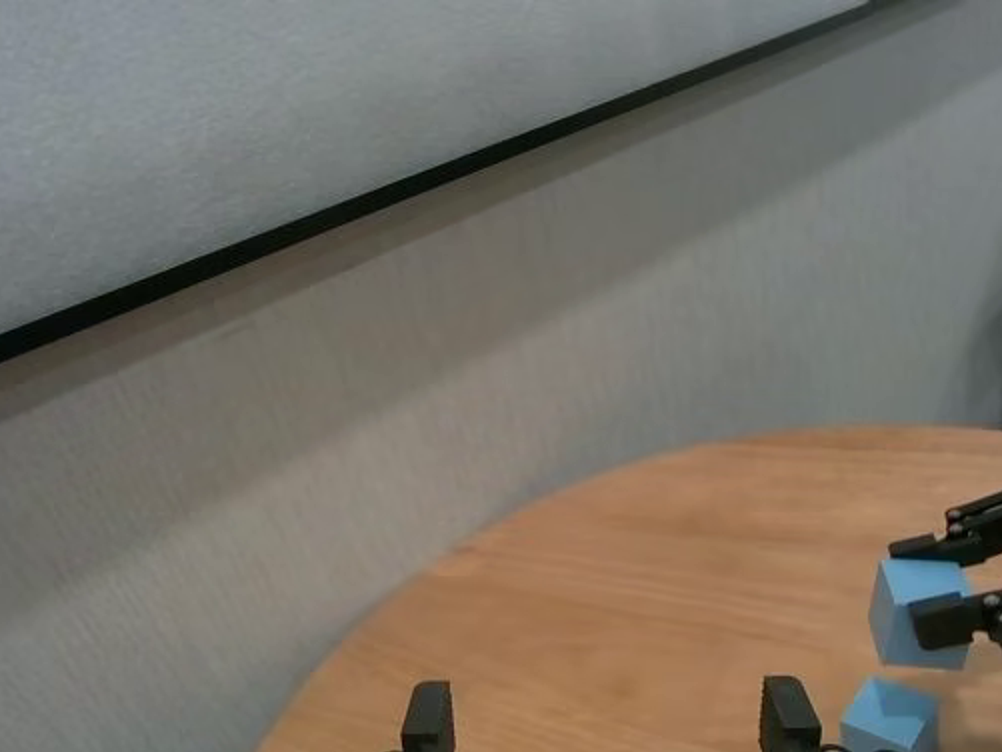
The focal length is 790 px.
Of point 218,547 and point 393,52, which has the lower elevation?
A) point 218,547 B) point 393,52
A
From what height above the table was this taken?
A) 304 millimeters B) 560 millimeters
A
